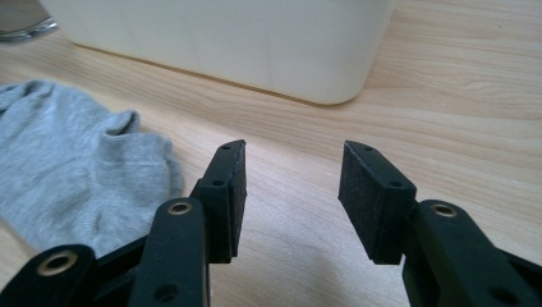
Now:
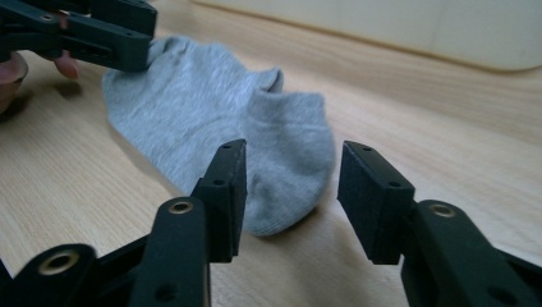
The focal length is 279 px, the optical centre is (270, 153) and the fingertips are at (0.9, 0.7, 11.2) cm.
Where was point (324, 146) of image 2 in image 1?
[156, 179]
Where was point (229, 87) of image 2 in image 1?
[87, 129]
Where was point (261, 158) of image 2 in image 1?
[110, 194]
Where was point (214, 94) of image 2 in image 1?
[69, 136]
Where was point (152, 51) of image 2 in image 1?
[10, 95]
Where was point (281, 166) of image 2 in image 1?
[125, 201]
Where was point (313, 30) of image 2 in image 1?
[184, 71]
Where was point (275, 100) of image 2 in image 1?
[113, 141]
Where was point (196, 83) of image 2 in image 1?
[55, 126]
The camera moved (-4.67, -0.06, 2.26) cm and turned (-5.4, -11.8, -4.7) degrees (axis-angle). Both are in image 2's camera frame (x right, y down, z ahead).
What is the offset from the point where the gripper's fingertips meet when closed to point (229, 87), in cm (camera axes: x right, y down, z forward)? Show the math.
In image 1: (87, 129)
Lens distortion: small
Corrected for the turn = (87, 129) rotated by (5.4, 11.8, 4.7) degrees = (162, 95)
Parallax in x = 162 - 229 = -67 px
Pixels from centre = 162 - 270 = -108 px
Depth = (focal length × move right - pixels from centre × move ahead) / parallax = (279 × (-4.67) - (-108) × 2.26) / (-67) = (-1302.93 - (-244.08)) / (-67) = -1058.85 / (-67) = 15.8 cm
Right of the camera = (x - centre x) × depth / focal length = (229 - 270) × 15.8 / 279 = -2.3 cm
Down from the camera = (y - centre y) × depth / focal length = (87 - 153) × 15.8 / 279 = -3.7 cm
Offset = (right, down, depth) - fingertips = (-2.3, -3.7, 15.8) - (0.9, 0.7, 11.2) = (-3.2, -4.4, 4.6) cm
Would closing now pinch that exact spot? no
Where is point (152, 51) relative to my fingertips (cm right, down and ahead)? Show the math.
In image 1: (10, 95)
Lens distortion: small
Corrected for the turn = (10, 95) rotated by (5.4, 11.8, 4.7) degrees = (102, 61)
Parallax in x = 102 - 152 = -50 px
Pixels from centre = 102 - 270 = -168 px
Depth = (focal length × move right - pixels from centre × move ahead) / parallax = (279 × (-4.67) - (-168) × 2.26) / (-50) = (-1302.93 - (-379.68)) / (-50) = -923.25 / (-50) = 18.5 cm
Right of the camera = (x - centre x) × depth / focal length = (152 - 270) × 18.5 / 279 = -7.8 cm
Down from the camera = (y - centre y) × depth / focal length = (51 - 153) × 18.5 / 279 = -6.8 cm
Offset = (right, down, depth) - fingertips = (-7.8, -6.8, 18.5) - (0.9, 0.7, 11.2) = (-8.7, -7.5, 7.3) cm
Would closing now pinch that exact spot? no
